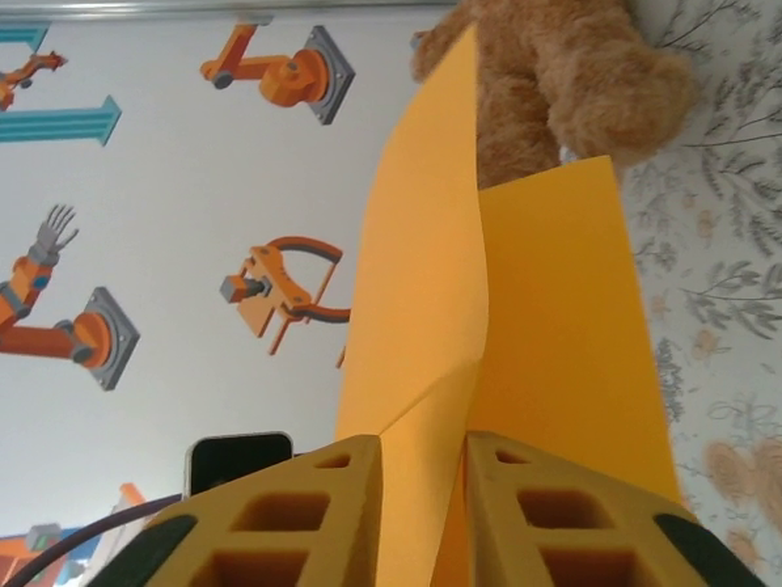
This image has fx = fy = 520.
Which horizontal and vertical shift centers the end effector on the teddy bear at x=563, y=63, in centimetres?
7.5 to the right and 5.1 up
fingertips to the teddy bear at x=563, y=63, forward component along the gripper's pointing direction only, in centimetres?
22.2
